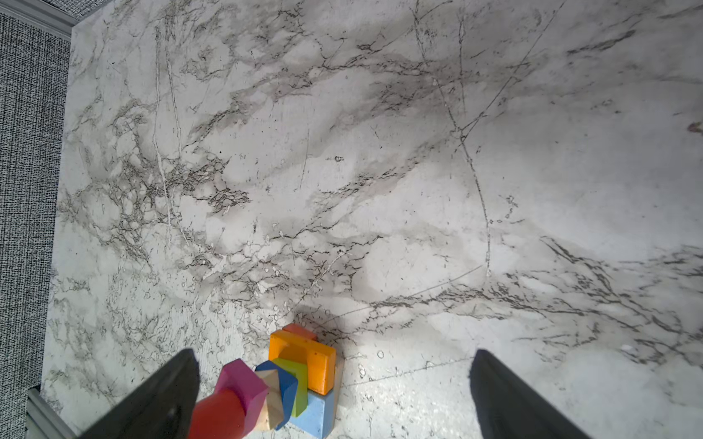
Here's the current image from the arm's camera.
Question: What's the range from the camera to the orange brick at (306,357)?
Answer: Around 22 cm.

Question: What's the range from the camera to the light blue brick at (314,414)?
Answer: Around 22 cm.

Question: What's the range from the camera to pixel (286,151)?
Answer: Around 27 cm.

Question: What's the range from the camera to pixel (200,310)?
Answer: Around 33 cm.

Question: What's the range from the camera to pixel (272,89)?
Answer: Around 28 cm.

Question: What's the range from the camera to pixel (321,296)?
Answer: Around 25 cm.

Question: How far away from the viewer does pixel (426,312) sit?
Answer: About 21 cm.

